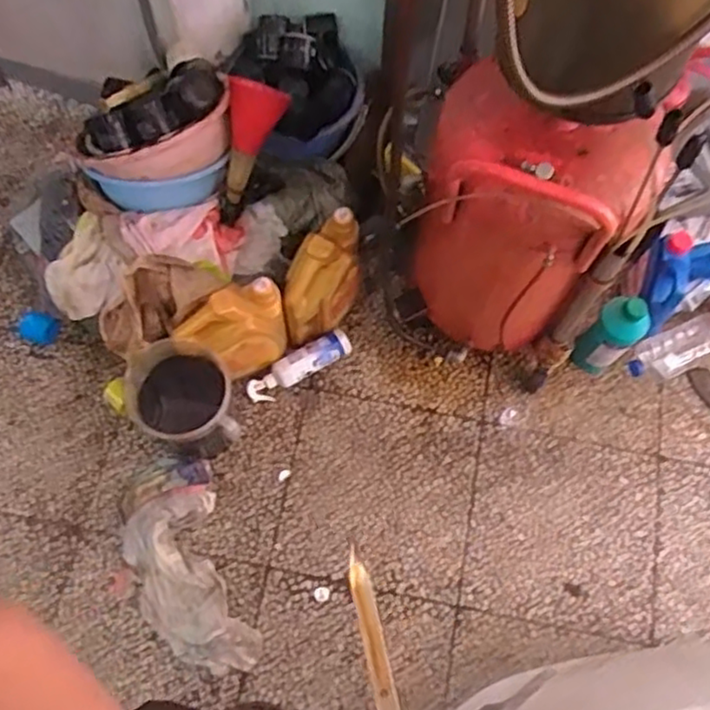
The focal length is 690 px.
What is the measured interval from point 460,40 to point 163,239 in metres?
0.65

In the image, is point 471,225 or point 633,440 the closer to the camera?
point 471,225

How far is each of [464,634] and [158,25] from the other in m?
1.34

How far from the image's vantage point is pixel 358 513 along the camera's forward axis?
1427mm

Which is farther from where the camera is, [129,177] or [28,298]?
[28,298]

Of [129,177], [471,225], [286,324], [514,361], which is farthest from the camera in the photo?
[514,361]

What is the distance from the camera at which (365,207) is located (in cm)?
159.2

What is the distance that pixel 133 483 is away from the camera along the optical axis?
1.41 m

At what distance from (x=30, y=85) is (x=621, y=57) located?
1363 mm

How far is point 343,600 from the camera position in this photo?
135.9cm

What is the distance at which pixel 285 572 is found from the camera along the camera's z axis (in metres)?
1.38

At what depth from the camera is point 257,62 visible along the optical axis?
1.40 metres

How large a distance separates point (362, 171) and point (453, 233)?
17.33 inches

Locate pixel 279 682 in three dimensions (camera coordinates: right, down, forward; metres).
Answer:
(-0.145, 0.626, 1.316)

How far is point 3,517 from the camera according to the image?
4.548 feet

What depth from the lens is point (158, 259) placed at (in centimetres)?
128.0

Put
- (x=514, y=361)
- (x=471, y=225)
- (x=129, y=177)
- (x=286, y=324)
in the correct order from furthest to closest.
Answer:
1. (x=514, y=361)
2. (x=286, y=324)
3. (x=129, y=177)
4. (x=471, y=225)

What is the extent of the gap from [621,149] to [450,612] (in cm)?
90.9

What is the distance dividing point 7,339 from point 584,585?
1316 millimetres

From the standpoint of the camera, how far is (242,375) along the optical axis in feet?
4.79

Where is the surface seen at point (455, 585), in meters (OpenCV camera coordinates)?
(0.201, 0.463, 1.384)

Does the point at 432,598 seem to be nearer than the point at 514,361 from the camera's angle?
Yes

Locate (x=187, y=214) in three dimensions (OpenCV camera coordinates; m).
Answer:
(-0.322, -0.270, 1.329)
